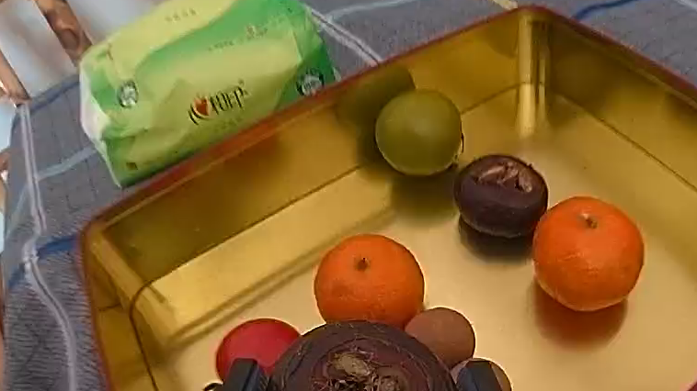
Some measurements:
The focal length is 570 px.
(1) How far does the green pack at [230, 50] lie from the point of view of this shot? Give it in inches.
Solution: 10.9 inches.
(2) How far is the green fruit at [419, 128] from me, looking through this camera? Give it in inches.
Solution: 9.2 inches.
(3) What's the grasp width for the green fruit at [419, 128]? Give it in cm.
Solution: 3.7 centimetres.
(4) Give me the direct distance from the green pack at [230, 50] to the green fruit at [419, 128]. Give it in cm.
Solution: 11.3 centimetres.
